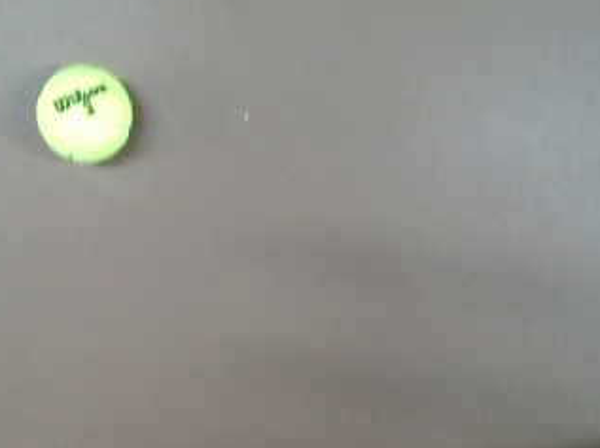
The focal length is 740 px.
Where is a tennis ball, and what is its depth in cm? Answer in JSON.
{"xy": [82, 108], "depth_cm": 51.0}
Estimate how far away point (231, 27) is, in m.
0.562
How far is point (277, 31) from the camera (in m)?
0.565
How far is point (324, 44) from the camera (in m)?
0.570
